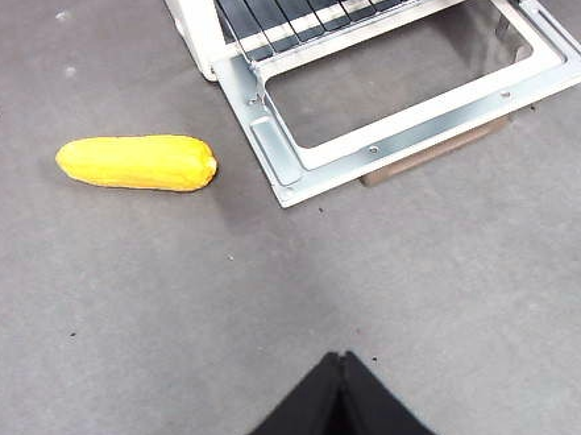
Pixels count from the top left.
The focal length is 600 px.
**How far is pixel (445, 253) from where the picture was taken (mm)? No need to be exact.**
474 millimetres

**Is pixel (531, 160) more distant from the camera than 300 millimetres? Yes or no?**
yes

**how far between the grey table located at (107, 317) and pixel (509, 328)
Report lengths in mm. No need to be exact.**
313 millimetres

**Who's farther from the camera here, pixel (560, 390) or the grey table located at (107, 317)?**
the grey table located at (107, 317)

